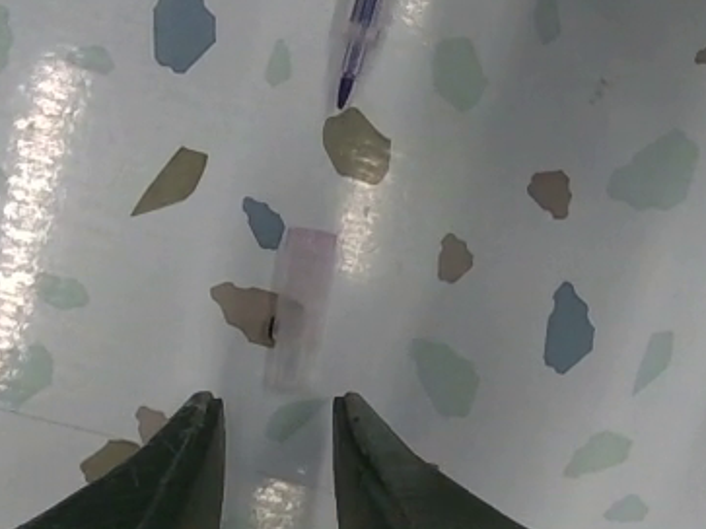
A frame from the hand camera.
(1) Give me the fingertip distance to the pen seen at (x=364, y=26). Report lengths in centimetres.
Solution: 7.8 centimetres
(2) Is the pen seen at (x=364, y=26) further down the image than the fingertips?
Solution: no
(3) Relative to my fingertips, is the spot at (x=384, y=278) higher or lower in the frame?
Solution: higher
